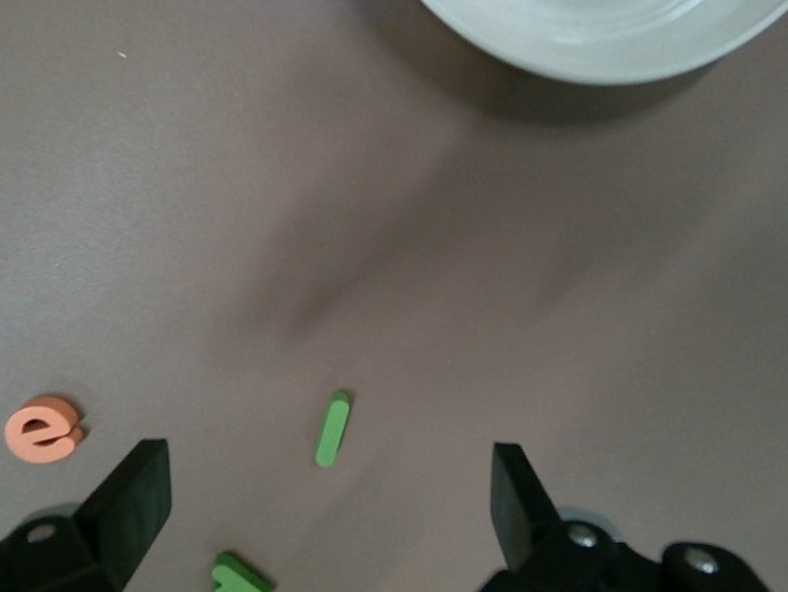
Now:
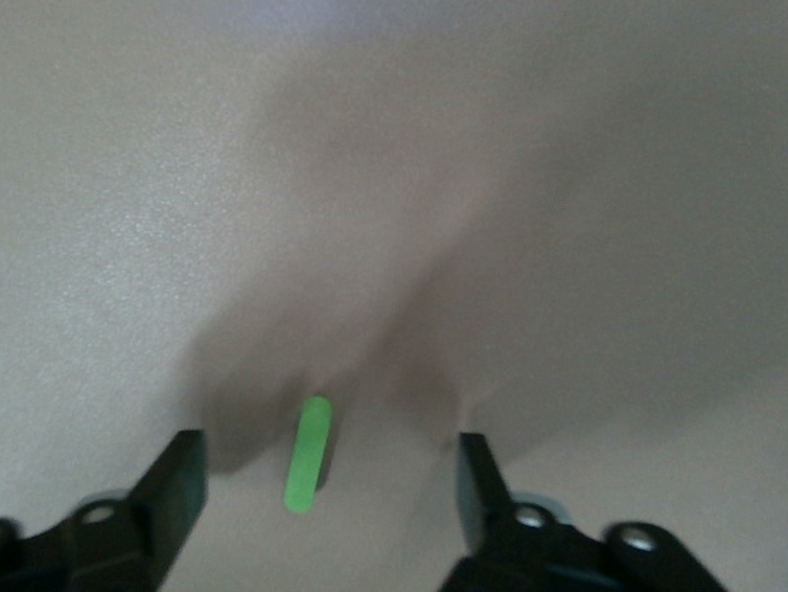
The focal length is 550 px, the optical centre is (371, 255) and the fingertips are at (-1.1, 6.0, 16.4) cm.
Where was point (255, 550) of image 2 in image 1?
[291, 492]
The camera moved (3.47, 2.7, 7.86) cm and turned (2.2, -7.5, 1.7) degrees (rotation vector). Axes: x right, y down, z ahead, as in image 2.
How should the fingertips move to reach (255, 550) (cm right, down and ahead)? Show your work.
Same point in image 1: (291, 492)
Lens distortion: small
With the camera's turn undone = (291, 492) rotated by (-2.2, 7.5, -1.7) degrees = (370, 516)
Disparity in x = 370 - 255 = 115 px
Pixels from centre = 370 - 371 = -1 px
Depth = (focal length * move right - pixels from centre * move ahead) / disparity = (550 * 3.47 - (-1) * 7.86) / 115 = (1908.5 - (-7.86)) / 115 = 1916.36 / 115 = 16.7 cm
Right of the camera = (x - centre x) * depth / focal length = (255 - 371) * 16.7 / 550 = -3.5 cm
Down from the camera = (y - centre y) * depth / focal length = (550 - 255) * 16.7 / 550 = 9.0 cm
Offset = (right, down, depth) - fingertips = (-3.5, 9.0, 16.7) - (-1.1, 6.0, 16.4) = (-2.4, 3.0, 0.3) cm
Between the fingers? no
